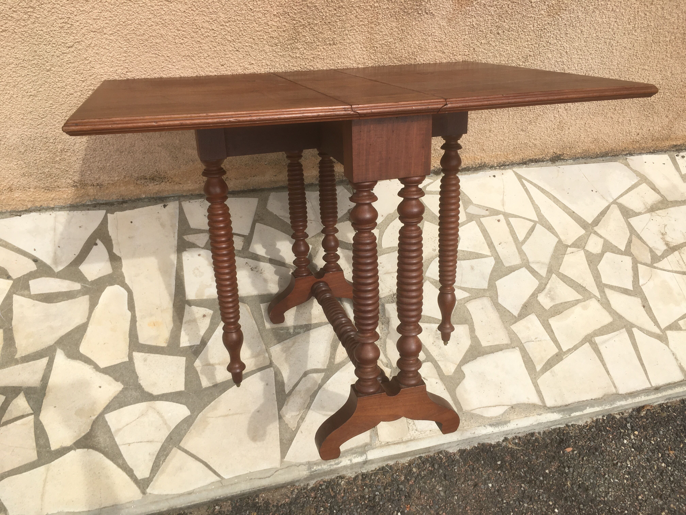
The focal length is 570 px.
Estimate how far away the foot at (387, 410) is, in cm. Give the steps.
Opposite edges: (315, 442), (455, 411)
True span ≈ 30.4 cm
Span in pixels = √((455 − 315)² + (442 − 411)²) = 143 px
Distance = focal length × true span ÷ span in pixels = 570 × 30.4 ÷ 143 = 121.2 cm
